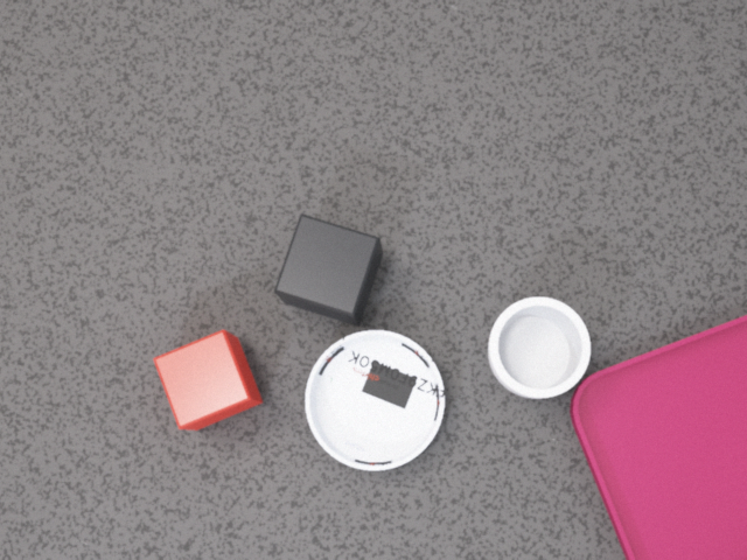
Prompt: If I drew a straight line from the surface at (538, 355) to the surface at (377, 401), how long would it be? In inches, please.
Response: Around 3.7 inches

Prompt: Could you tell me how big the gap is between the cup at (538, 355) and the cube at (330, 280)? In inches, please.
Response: Around 2.8 inches

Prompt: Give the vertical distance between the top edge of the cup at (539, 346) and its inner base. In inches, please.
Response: Around 1.3 inches

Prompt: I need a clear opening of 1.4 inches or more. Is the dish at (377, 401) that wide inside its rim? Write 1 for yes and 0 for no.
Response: 1

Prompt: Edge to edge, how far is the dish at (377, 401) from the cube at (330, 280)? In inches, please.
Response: Around 0.2 inches

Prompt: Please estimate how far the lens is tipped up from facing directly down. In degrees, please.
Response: Around 11 degrees

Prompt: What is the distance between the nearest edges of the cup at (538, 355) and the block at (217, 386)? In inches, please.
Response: Around 5.0 inches

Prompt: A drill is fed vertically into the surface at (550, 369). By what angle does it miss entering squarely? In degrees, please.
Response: Around 0 degrees

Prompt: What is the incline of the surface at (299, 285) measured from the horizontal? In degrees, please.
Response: Around 0 degrees

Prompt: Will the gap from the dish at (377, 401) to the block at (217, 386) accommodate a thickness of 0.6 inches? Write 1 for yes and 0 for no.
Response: 1

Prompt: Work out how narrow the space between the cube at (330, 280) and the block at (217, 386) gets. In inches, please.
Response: Around 1.3 inches

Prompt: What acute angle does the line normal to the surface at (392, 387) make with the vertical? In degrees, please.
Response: Around 0 degrees

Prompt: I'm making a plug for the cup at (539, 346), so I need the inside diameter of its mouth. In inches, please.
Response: Around 1.7 inches

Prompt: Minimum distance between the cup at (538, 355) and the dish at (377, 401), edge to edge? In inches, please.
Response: Around 1.1 inches

